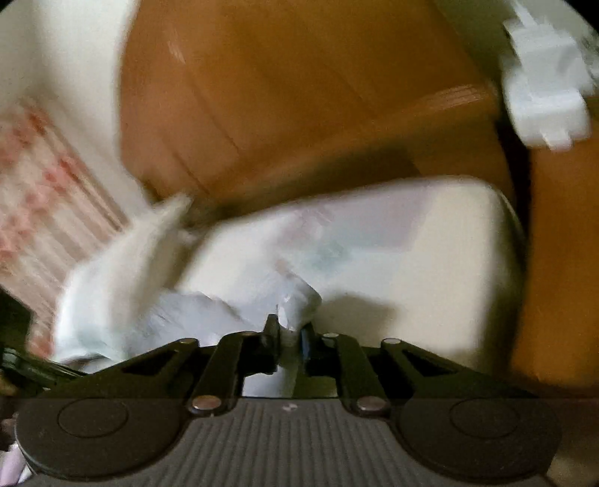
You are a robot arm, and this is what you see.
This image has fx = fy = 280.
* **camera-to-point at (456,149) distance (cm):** 19.2
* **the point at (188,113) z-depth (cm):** 39.4
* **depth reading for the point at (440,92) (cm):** 17.0
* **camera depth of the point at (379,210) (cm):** 19.0
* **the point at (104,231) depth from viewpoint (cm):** 206.4
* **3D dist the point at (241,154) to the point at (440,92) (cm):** 29.6
